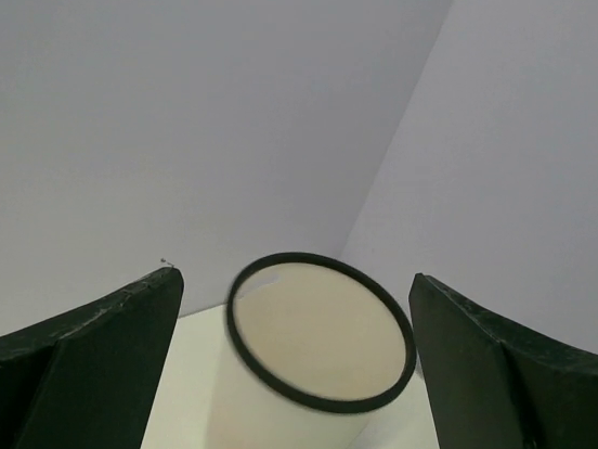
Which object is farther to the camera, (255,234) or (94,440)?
(255,234)

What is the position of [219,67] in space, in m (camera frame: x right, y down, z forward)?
(-0.088, -0.173, 0.476)

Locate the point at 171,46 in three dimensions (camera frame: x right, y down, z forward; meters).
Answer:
(-0.127, -0.178, 0.432)

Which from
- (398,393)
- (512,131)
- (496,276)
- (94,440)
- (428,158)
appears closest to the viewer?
(94,440)

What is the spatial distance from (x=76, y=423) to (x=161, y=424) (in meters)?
0.51

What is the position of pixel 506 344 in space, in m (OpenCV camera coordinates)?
(0.041, 0.024, 0.082)

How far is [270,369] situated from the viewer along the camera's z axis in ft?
1.20

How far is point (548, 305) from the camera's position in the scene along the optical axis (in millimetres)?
595

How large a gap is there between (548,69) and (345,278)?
392 mm

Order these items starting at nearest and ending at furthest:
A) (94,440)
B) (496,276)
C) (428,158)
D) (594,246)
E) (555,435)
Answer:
1. (555,435)
2. (94,440)
3. (594,246)
4. (496,276)
5. (428,158)

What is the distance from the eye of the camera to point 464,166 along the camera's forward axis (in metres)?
0.67

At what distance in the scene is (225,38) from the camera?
0.46 meters

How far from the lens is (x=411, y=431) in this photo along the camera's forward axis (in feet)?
2.06

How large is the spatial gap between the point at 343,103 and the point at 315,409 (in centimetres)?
43.6

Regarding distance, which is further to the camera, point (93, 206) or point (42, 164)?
point (93, 206)

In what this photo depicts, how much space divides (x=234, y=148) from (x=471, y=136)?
36.5cm

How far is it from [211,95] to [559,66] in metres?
0.45

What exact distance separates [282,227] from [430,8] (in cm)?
40.1

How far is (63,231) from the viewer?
47.7 cm

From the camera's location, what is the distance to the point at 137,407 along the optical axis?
0.380 ft

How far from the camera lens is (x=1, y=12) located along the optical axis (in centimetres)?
33.9

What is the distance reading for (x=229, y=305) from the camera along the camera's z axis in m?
0.41

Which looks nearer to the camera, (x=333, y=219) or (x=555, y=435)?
(x=555, y=435)
